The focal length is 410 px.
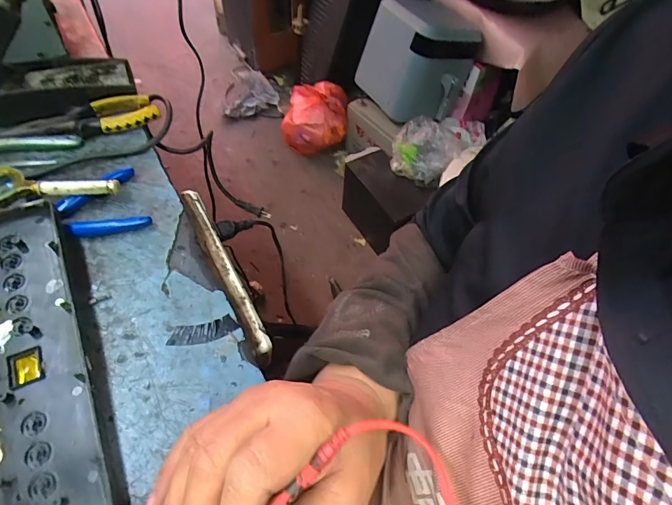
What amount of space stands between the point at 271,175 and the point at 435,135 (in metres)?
0.625

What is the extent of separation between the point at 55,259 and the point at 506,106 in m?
1.525

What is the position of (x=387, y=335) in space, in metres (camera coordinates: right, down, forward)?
(0.038, 0.062, 0.309)

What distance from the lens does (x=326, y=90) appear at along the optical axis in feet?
5.108

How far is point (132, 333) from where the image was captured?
1.103ft

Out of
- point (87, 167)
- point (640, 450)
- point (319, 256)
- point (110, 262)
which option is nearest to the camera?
point (640, 450)

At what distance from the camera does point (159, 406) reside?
305 millimetres

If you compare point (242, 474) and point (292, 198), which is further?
point (292, 198)

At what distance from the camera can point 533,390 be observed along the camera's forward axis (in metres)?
0.201

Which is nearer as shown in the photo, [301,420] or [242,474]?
[242,474]

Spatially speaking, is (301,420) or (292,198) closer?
(301,420)

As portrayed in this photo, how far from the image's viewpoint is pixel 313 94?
154.2 cm

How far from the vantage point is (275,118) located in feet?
5.653

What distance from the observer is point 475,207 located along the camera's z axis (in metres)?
0.319

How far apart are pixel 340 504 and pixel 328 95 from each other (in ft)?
5.013

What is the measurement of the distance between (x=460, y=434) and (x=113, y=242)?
1.103 ft

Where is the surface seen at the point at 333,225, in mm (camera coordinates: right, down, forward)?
(-10, -93, 1413)

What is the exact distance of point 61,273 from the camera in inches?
13.35

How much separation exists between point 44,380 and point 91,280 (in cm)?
9.3

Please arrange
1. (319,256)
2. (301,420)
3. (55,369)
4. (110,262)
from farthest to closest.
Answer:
(319,256) → (110,262) → (55,369) → (301,420)

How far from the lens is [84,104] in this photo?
0.470 meters

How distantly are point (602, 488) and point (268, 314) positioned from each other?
1.170 m

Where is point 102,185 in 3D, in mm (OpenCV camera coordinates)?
(-225, -65, 395)
